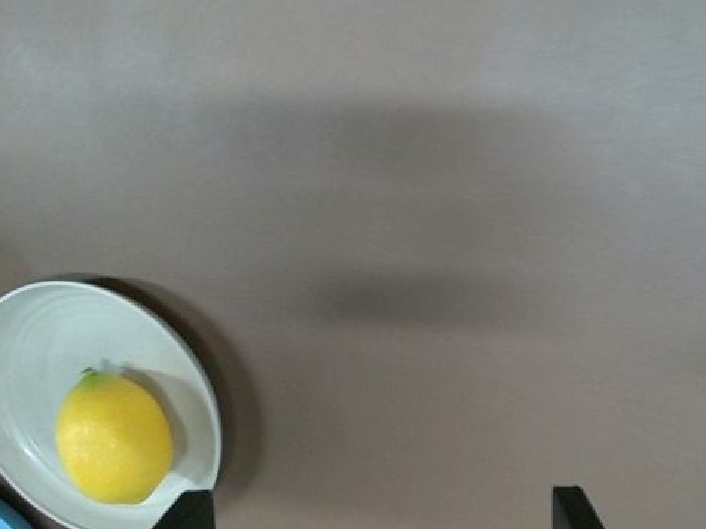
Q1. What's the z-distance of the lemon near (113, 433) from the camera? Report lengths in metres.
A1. 0.342 m

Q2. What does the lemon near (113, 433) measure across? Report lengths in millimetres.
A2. 73 mm

